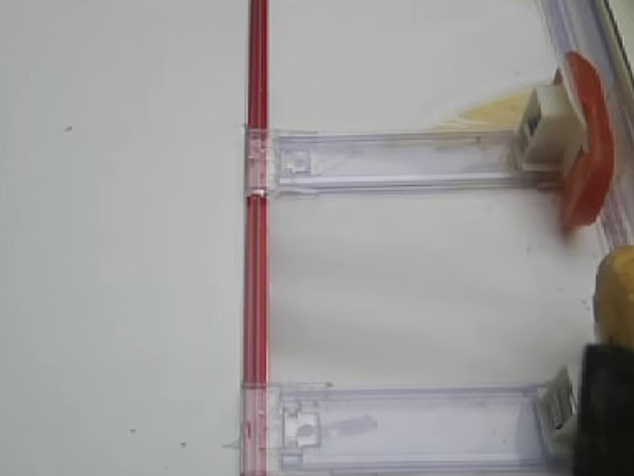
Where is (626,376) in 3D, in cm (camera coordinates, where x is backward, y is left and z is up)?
(-10.7, -3.9, -1.8)

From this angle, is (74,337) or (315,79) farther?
(315,79)

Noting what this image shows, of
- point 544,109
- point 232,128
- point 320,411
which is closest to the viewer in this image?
point 320,411

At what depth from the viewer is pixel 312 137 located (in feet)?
1.372

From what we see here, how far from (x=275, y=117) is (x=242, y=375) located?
5.68 inches

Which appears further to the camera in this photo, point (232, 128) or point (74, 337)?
point (232, 128)

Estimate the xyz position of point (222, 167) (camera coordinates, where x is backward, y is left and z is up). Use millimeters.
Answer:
(-409, 48, 36)

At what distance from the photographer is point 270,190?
0.401 metres

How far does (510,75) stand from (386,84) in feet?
0.215

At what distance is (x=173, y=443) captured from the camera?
335 mm

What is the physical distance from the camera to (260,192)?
400 mm

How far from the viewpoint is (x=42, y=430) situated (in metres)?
0.338

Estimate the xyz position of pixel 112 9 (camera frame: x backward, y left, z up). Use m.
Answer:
(-0.471, 0.120, 0.134)

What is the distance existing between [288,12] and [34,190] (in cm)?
17.7

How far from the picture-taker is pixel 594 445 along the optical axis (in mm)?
117

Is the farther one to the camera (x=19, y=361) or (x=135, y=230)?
(x=135, y=230)

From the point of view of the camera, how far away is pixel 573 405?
12.19 inches

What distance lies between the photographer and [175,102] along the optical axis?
0.432 m

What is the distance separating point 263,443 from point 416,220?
5.06 inches

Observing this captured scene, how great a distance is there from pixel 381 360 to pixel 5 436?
16.1cm

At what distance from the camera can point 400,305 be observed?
367 mm

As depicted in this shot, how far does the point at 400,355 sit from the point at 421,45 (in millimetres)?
186

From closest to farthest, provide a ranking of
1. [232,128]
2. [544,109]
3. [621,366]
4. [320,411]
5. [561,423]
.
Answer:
[621,366]
[561,423]
[320,411]
[544,109]
[232,128]
